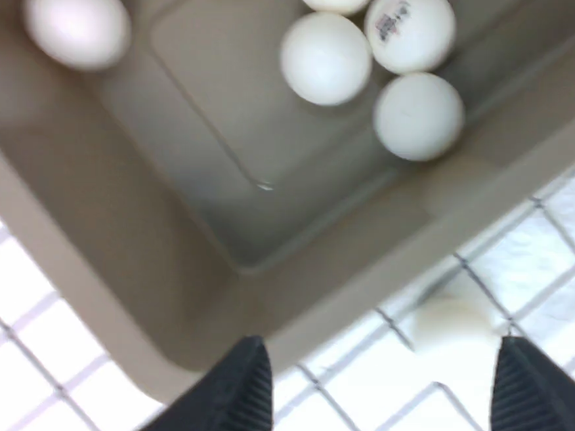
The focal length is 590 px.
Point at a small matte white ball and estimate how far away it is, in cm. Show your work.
Position in the image: (419, 109)
Endpoints: (387, 148), (450, 85)
Size in pixels = sqrt((450 - 387)^2 + (148 - 85)^2) = 89 px
Real size: about 4.0 cm
Depth = focal length * real size / size in pixels = 590 * 4.0 / 89 = 26.5 cm
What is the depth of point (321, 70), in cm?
26.2
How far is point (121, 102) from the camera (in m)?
0.289
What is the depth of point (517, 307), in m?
0.301
